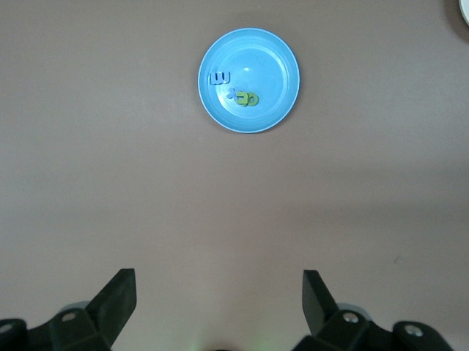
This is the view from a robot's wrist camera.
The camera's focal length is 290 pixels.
The physical width of the blue plate comes out to 7.8 in.
